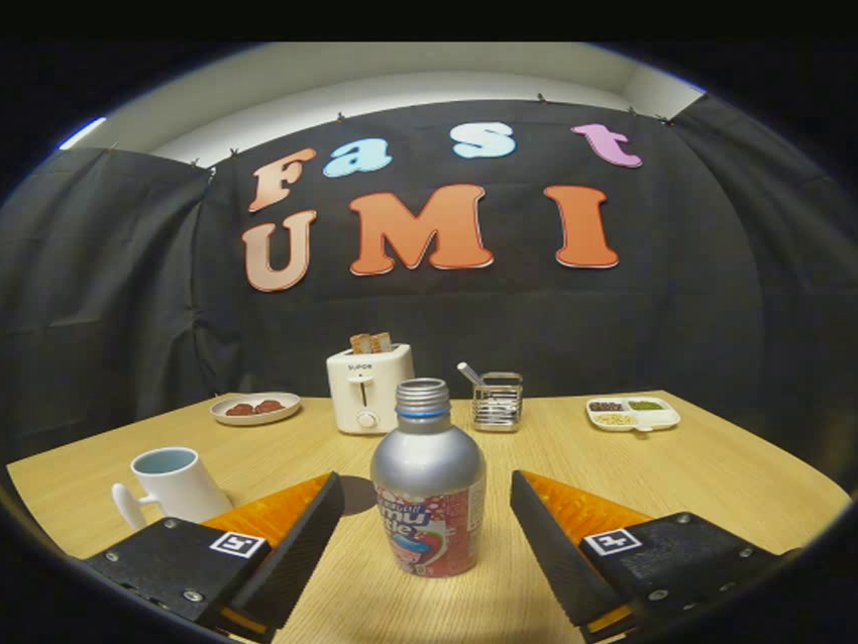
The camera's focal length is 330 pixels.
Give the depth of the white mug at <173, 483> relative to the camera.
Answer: 198 millimeters.
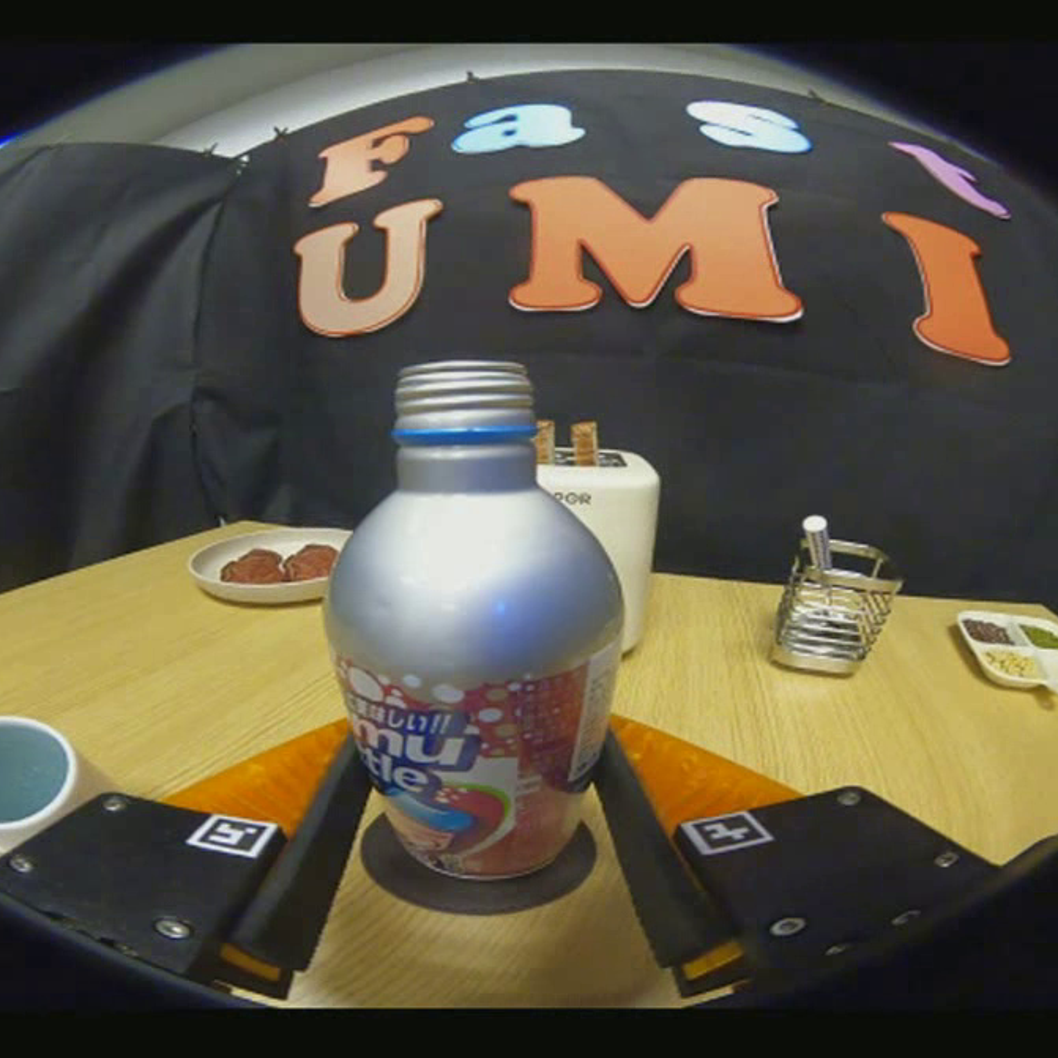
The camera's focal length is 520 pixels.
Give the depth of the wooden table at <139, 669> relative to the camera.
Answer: 332 millimeters.
